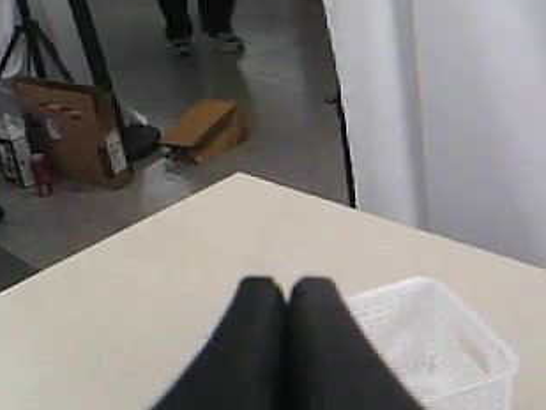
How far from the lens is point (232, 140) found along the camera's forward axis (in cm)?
299.6

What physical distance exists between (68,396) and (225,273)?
0.768 feet

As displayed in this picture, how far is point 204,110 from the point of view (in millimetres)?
3092

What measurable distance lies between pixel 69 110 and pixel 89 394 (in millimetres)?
2035

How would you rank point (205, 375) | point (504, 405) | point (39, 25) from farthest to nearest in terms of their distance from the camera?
1. point (39, 25)
2. point (504, 405)
3. point (205, 375)

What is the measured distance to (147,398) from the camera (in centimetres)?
80.6

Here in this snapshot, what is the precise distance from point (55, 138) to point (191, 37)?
59.86 inches

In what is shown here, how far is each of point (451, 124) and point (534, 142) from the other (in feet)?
0.42

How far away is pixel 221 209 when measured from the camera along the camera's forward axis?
113.0cm

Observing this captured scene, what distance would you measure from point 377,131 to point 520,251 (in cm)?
27.9

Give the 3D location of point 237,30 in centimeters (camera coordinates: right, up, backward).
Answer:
(-17.8, 87.6, -432.0)

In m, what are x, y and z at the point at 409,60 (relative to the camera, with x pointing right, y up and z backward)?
(0.201, 0.213, -1.274)

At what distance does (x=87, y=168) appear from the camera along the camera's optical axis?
111.51 inches

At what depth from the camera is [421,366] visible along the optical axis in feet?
2.59

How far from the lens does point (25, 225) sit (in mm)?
2671

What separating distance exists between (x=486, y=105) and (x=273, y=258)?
1.433ft

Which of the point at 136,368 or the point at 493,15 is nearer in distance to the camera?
the point at 136,368

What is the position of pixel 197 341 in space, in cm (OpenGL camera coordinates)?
(-7.5, -13.4, -87.4)

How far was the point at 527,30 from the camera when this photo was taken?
3.743 ft

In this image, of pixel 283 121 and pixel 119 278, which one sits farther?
pixel 283 121

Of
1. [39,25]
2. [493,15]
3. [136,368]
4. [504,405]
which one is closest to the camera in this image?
[504,405]

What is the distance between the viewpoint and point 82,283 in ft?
3.31
